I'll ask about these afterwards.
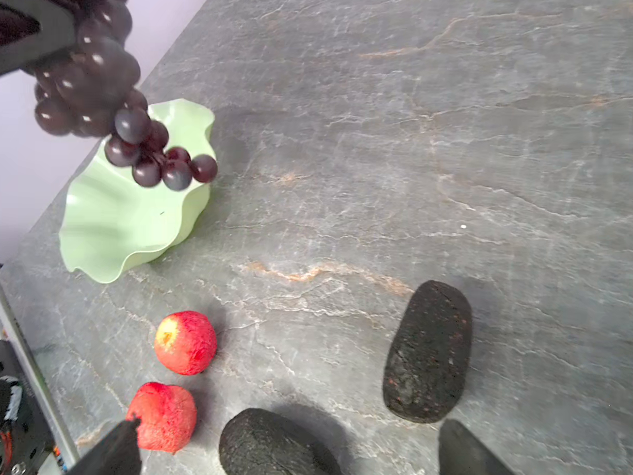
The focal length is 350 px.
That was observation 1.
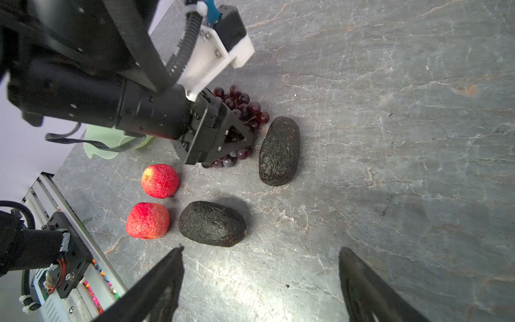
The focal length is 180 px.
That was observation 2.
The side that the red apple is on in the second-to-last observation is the left.
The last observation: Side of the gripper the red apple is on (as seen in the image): left
